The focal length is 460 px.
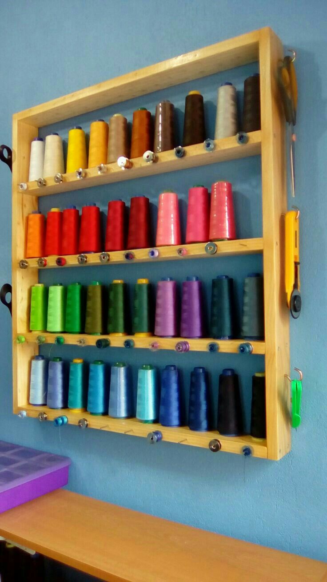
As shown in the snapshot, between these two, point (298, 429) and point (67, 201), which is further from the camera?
point (67, 201)

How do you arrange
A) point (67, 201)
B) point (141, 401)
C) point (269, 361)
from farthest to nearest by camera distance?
point (67, 201)
point (141, 401)
point (269, 361)

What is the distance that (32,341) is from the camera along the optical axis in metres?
1.42

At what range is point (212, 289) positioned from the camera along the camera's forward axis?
1.13 m

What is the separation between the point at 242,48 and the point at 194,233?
0.44 meters

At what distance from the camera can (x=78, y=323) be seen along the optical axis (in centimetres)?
134

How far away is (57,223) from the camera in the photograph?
4.63 ft

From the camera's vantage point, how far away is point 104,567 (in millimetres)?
1005

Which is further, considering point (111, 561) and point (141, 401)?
point (141, 401)

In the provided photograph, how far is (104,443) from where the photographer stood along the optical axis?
1407 mm

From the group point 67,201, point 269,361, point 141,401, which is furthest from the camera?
point 67,201

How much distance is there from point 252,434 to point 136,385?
1.28 feet

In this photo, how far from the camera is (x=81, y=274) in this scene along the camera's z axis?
1465 millimetres

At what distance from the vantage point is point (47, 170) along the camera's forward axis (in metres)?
1.45

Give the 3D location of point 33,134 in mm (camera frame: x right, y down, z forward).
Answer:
(-447, -537, 1574)

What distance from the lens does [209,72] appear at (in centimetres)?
121

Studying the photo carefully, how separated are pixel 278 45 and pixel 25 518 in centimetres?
136

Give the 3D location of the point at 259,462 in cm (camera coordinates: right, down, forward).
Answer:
(24, 42, 113)

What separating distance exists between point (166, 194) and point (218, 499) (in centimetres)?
80

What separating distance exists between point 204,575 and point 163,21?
4.65 ft

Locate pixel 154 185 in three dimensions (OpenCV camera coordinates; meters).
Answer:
(-0.02, -0.30, 1.31)

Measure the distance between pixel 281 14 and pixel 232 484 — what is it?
3.85 ft
